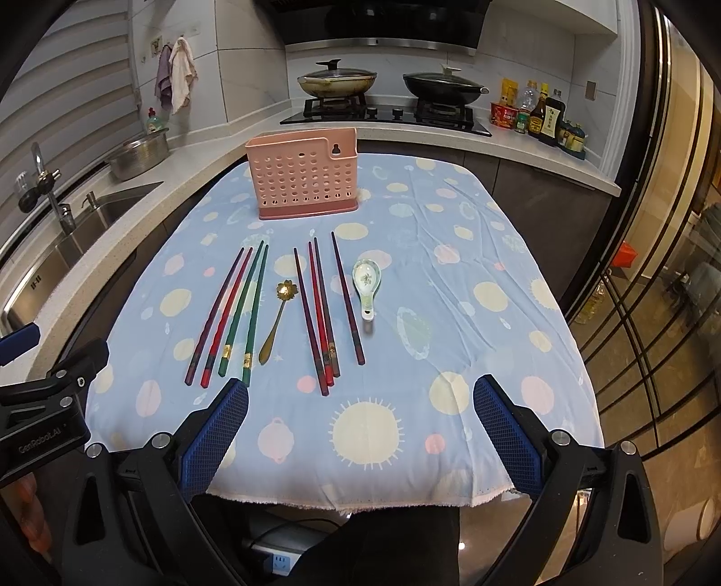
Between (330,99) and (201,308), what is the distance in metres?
1.025

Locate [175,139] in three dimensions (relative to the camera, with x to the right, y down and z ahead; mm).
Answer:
(-754, -658, 796)

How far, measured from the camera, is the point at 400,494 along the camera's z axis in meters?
0.205

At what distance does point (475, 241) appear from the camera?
17.10 inches

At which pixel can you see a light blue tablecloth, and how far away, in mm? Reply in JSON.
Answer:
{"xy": [451, 271], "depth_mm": 382}

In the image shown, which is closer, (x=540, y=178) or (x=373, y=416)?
(x=373, y=416)

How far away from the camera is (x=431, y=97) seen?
81.4cm

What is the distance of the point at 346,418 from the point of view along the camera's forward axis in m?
0.246

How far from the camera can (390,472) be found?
0.694ft

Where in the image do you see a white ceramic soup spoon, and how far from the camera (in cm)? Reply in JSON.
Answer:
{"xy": [367, 284], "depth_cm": 36.0}

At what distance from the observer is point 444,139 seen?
28.35 inches

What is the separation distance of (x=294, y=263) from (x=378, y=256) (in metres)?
0.122

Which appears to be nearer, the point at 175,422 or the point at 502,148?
the point at 175,422

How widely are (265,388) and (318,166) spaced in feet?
1.136

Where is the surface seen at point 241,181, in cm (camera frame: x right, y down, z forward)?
(-30.0, -30.1, 60.4)

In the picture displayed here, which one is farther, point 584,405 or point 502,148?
point 502,148

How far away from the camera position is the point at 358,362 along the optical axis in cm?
28.7

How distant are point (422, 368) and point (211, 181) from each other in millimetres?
698

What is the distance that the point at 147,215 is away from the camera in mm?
423
